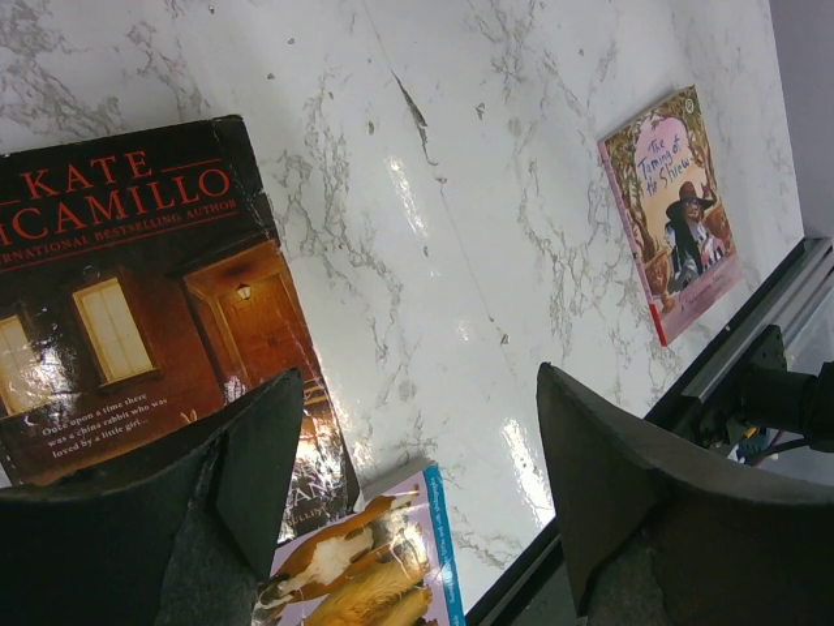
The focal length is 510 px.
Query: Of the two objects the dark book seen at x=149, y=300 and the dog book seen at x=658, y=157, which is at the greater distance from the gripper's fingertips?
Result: dog book
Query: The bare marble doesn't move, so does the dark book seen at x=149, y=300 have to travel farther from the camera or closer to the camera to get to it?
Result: farther
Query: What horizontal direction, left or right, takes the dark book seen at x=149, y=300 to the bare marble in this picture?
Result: right
